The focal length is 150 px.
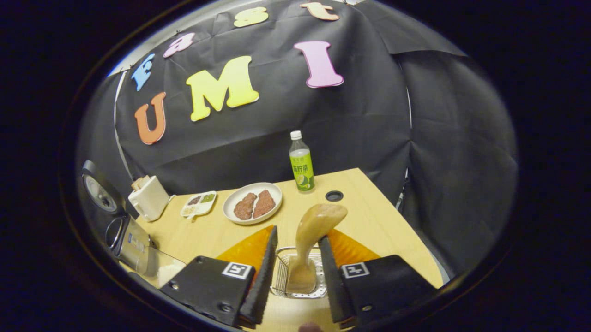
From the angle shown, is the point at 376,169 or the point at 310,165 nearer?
the point at 310,165

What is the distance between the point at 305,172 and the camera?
42.6 cm

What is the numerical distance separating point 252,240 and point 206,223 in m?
0.402

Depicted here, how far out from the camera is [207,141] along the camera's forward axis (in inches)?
23.21

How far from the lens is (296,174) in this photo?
1.437 ft

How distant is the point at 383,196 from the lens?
356mm

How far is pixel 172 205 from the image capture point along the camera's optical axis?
504 millimetres

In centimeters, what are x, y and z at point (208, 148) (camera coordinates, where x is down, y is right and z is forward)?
(-10.9, -41.1, 60.1)

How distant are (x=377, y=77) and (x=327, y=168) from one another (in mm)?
599

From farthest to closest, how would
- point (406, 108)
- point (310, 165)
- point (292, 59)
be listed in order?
point (406, 108) → point (292, 59) → point (310, 165)

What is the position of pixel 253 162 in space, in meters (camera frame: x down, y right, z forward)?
(-0.034, -0.191, 0.647)

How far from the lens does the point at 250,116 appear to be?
0.571 meters

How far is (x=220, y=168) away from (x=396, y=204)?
3.647ft

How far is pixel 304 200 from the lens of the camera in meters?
0.427

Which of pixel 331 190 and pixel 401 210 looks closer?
pixel 331 190

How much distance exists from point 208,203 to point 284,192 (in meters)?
0.296

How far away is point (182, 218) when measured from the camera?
0.413 meters

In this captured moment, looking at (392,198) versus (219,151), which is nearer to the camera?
(219,151)

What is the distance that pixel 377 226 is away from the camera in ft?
0.894

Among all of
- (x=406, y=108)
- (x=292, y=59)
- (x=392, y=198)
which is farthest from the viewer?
(x=392, y=198)

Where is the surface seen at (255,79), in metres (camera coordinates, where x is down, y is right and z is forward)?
(-0.442, -0.175, 0.508)

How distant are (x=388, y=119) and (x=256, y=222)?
2.493ft

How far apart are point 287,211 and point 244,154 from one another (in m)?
0.374
